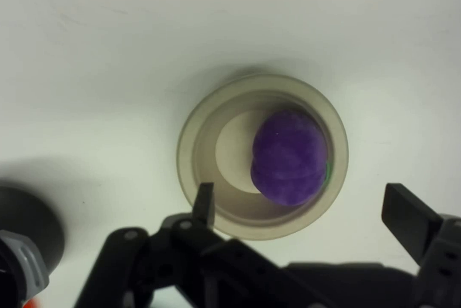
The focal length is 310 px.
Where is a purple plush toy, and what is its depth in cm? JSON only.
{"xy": [290, 158], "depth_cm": 25.8}
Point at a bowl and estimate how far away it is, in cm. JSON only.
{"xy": [233, 155], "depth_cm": 31.8}
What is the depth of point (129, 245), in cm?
10.3
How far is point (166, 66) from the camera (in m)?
0.292
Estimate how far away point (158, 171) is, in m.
0.321
